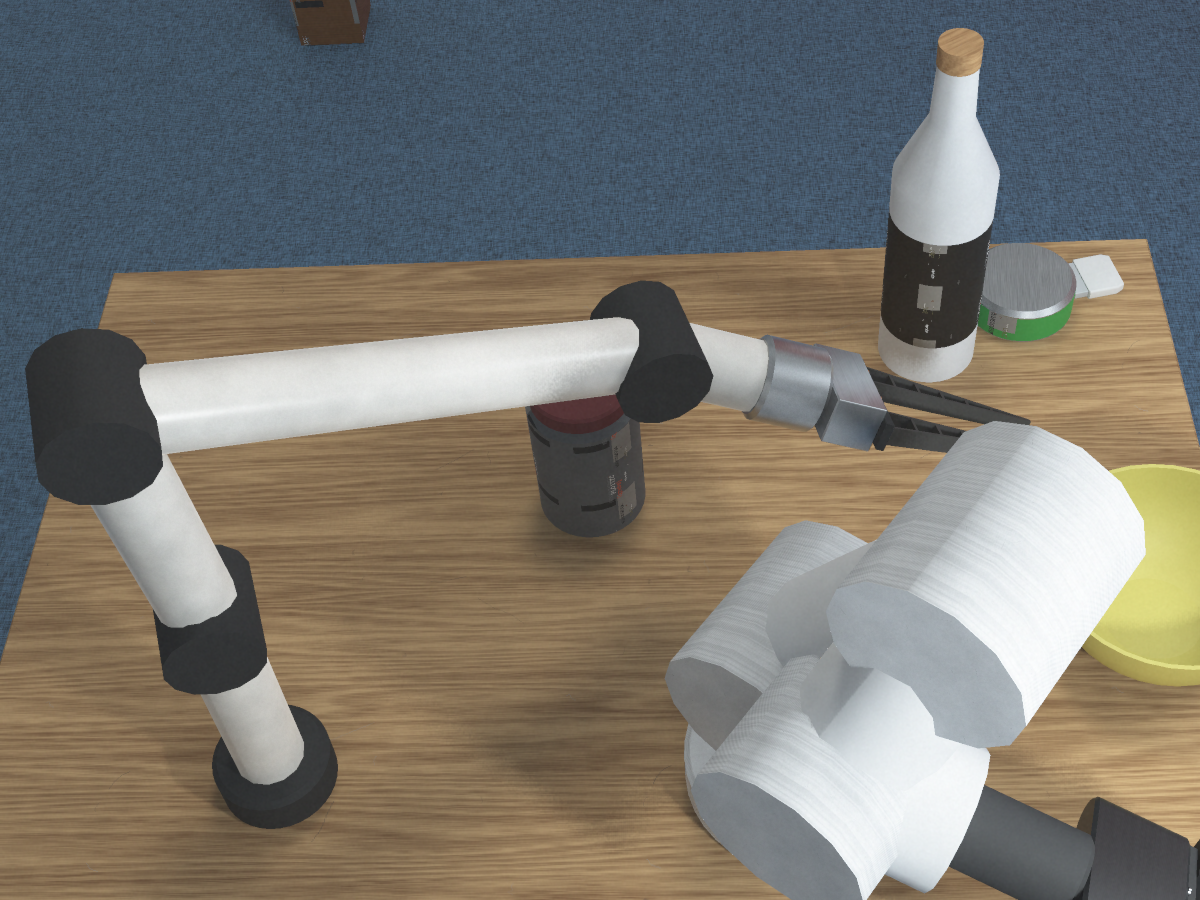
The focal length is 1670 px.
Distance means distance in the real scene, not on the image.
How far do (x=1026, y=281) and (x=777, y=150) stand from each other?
1163 mm

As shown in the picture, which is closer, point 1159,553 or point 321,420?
point 321,420

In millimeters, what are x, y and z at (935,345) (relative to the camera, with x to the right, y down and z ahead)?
(259, -81, 1290)

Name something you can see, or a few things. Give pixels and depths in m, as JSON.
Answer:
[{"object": "plug", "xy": [1096, 277], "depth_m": 1.369}, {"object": "can", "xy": [1026, 293], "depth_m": 1.328}]

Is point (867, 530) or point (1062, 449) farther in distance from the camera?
point (867, 530)

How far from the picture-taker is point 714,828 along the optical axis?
0.922 meters

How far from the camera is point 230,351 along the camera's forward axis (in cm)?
140.1

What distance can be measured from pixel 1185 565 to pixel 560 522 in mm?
449

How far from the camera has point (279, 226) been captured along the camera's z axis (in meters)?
2.431

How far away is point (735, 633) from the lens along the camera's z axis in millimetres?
956

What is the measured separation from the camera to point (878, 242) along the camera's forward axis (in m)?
2.321

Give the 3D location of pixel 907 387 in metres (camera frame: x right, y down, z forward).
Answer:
(0.205, -0.042, 1.116)

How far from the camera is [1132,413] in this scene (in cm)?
128.9

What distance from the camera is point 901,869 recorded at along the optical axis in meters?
0.878

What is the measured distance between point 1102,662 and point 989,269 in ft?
1.228

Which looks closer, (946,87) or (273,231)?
(946,87)

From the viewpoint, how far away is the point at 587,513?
4.010ft

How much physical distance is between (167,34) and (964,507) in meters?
2.254
